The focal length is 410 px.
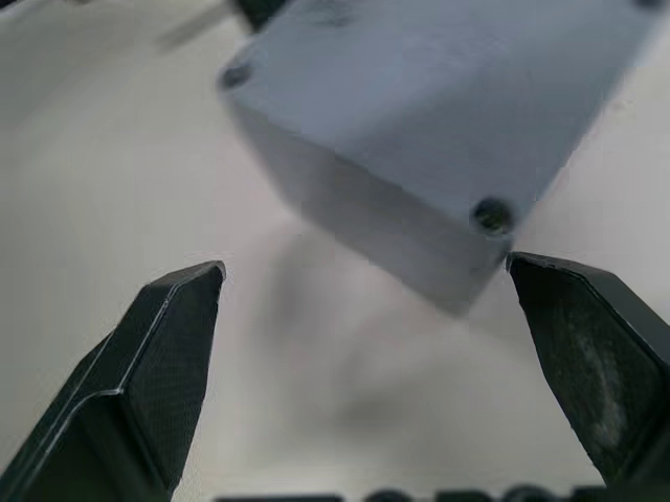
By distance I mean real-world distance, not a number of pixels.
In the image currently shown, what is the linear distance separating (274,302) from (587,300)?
94 millimetres

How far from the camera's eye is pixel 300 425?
0.400ft

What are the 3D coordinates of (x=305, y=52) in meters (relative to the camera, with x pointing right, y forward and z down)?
(-0.007, 0.101, -0.048)

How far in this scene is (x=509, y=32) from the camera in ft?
0.31

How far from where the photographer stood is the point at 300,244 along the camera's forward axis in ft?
0.49

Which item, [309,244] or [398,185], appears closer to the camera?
[398,185]

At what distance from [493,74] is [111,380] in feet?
0.31

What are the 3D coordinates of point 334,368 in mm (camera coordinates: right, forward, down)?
(0, 129, 37)

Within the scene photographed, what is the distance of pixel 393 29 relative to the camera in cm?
10.0

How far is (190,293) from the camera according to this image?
80 millimetres

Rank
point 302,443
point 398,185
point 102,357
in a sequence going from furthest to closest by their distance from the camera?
point 302,443
point 398,185
point 102,357

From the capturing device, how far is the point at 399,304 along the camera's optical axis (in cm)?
13.7

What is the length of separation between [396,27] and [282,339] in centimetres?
9.5

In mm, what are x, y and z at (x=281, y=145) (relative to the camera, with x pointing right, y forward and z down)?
(-14, 107, -27)

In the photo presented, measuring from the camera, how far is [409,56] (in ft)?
0.32

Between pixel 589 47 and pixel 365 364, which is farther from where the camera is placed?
pixel 365 364

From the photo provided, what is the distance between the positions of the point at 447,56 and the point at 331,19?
0.104ft

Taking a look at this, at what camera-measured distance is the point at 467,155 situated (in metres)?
0.09

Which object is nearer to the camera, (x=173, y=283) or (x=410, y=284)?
(x=173, y=283)

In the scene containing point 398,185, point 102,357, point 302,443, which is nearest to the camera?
point 102,357

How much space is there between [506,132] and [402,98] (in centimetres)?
2.4

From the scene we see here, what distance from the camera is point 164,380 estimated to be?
0.221ft
